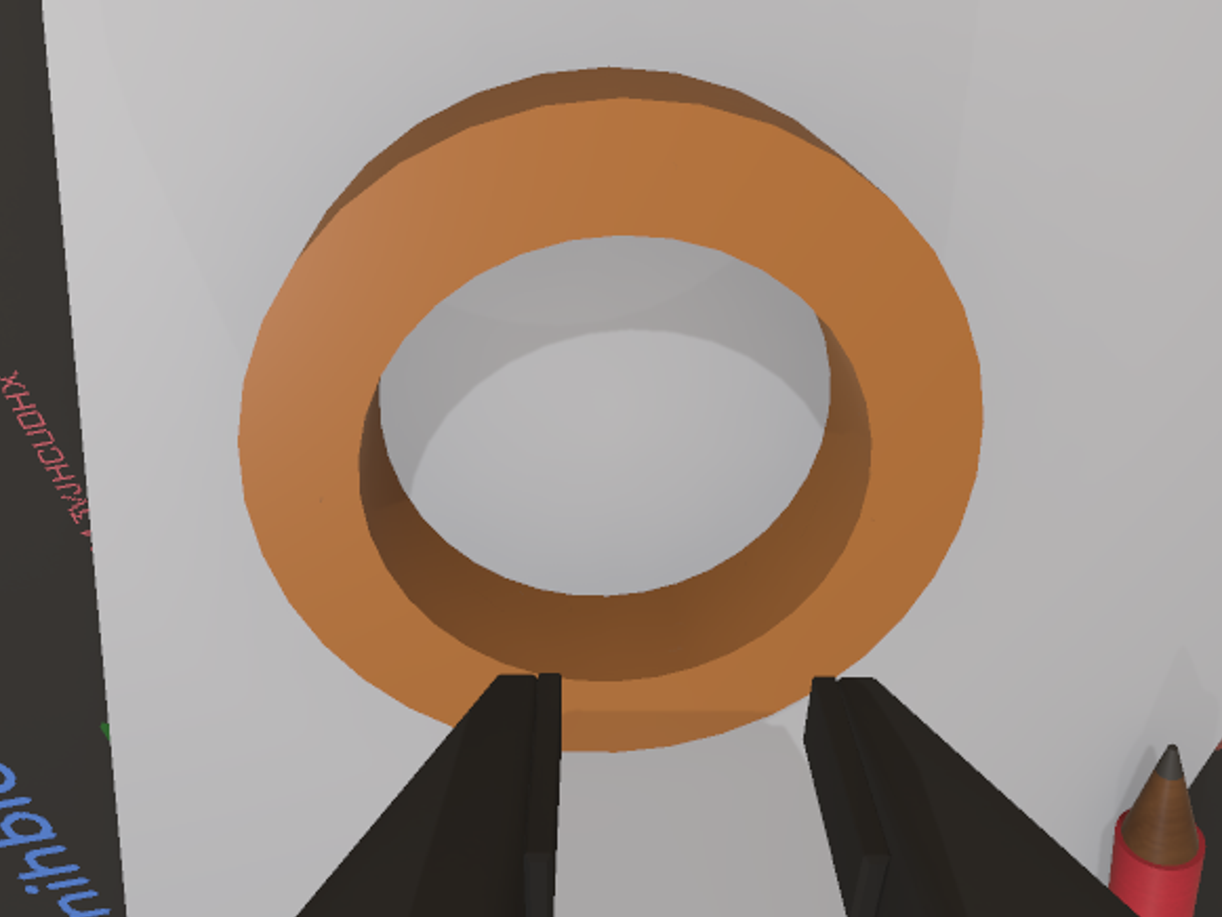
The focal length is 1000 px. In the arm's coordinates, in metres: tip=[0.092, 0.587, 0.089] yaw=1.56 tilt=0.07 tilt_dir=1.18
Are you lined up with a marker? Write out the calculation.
Marker: pixel (1159, 852)
Where the gripper would land: (626, 399)
Error right in the picture ≈ 0.118 m
Error up in the picture ≈ -0.104 m
Picture right, in the arm's axes = (cos(yaw), sin(yaw)) = (cos(1.56), sin(1.56)) = (0.011, 1.000)
Picture up, in the arm's axes = (-sin(yaw), cos(yaw)) = (-1.000, 0.011)
Move = error right × picture right + error up × picture up = 0.118 × (0.011, 1.000) + (-0.104) × (-1.000, 0.011) = (0.105, 0.117) m
Goal = tip + move = (0.092, 0.587) + (0.105, 0.117) = (0.197, 0.704) m
Distance to move = √(0.105² + 0.117²) = 0.157 m
Lined up (within 0.02 m)? 0.157 ≥ 0.02, so no
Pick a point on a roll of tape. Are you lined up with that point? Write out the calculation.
Roll of tape: pixel (579, 186)
Where the gripper would land: (626, 399)
Error right in the picture ≈ -0.008 m
Error up in the picture ≈ 0.041 m
Picture right, in the arm's axes = (cos(yaw), sin(yaw)) = (cos(1.56), sin(1.56)) = (0.011, 1.000)
Picture up, in the arm's axes = (-sin(yaw), cos(yaw)) = (-1.000, 0.011)
Move = error right × picture right + error up × picture up = -0.008 × (0.011, 1.000) + 0.041 × (-1.000, 0.011) = (-0.041, -0.008) m
Goal = tip + move = (0.092, 0.587) + (-0.041, -0.008) = (0.051, 0.579) m
Distance to move = √((-0.041)² + (-0.008)²) = 0.042 m
Lined up (within 0.02 m)? 0.042 ≥ 0.02, so no
